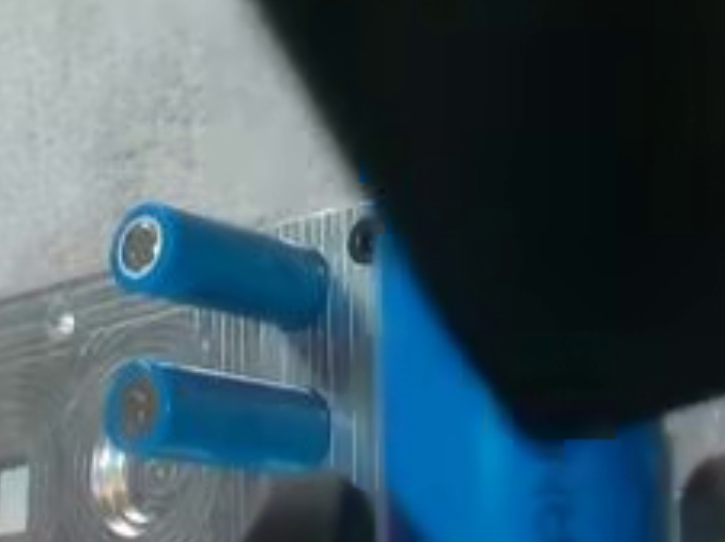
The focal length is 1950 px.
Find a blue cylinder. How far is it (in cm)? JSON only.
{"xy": [178, 258], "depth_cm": 38.0}
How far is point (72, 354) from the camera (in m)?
0.45
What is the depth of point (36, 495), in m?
0.45
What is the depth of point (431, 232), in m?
0.10
